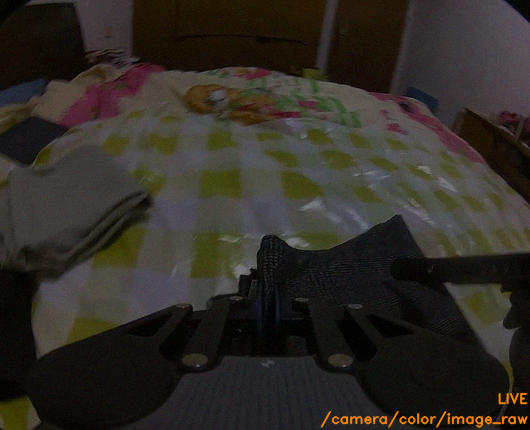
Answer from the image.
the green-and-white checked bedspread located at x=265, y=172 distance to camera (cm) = 34.5
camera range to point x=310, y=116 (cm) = 57.2
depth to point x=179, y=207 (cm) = 28.6
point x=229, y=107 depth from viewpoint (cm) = 59.8
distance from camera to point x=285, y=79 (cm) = 87.9
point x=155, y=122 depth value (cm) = 41.7
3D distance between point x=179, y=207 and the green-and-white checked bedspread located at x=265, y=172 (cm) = 13.1
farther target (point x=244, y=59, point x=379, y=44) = point x=379, y=44
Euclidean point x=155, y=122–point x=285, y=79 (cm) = 68.3
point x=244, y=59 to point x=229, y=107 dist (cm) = 160.4
